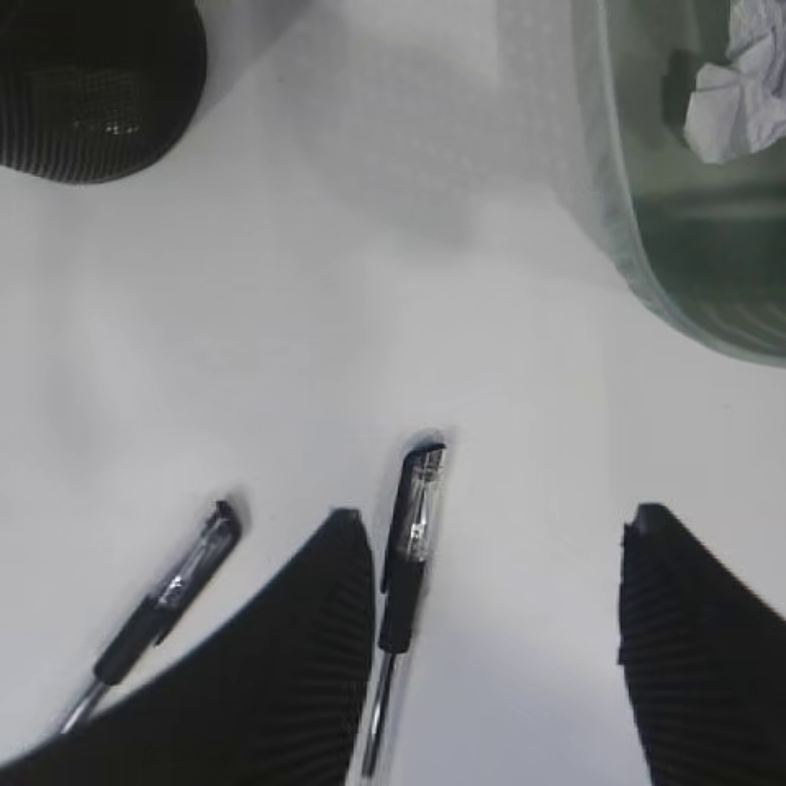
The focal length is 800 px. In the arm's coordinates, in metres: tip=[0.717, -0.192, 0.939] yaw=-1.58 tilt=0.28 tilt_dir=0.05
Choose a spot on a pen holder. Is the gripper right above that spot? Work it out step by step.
Pen holder: pixel (79, 84)
Spot straight below the gripper: (490, 377)
Error right in the image ~ -0.091 m
Error up in the image ~ 0.077 m
Image right, in the arm's axes = (cos(yaw), sin(yaw)) = (cos(-1.58), sin(-1.58)) = (-0.009, -1.000)
Image up, in the arm's axes = (-sin(yaw), cos(yaw)) = (1.000, -0.009)
Move = error right * image right + error up * image up = -0.091 * (-0.009, -1.000) + 0.077 * (1.000, -0.009) = (0.078, 0.090) m
Goal = tip + move = (0.717, -0.192) + (0.078, 0.090) = (0.795, -0.102) m
Distance to move = sqrt(0.078**2 + 0.090**2) = 0.119 m
Lined up (within 0.02 m)? 0.119 >= 0.02, so no
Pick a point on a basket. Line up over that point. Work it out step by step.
Basket: pixel (627, 215)
Spot straight below the gripper: (490, 377)
Error right in the image ~ 0.028 m
Error up in the image ~ 0.048 m
Image right, in the arm's axes = (cos(yaw), sin(yaw)) = (cos(-1.58), sin(-1.58)) = (-0.009, -1.000)
Image up, in the arm's axes = (-sin(yaw), cos(yaw)) = (1.000, -0.009)
Move = error right * image right + error up * image up = 0.028 * (-0.009, -1.000) + 0.048 * (1.000, -0.009) = (0.048, -0.028) m
Goal = tip + move = (0.717, -0.192) + (0.048, -0.028) = (0.765, -0.220) m
Distance to move = sqrt(0.048**2 + (-0.028)**2) = 0.056 m
Already lined up (within 0.02 m)? 0.056 >= 0.02, so no
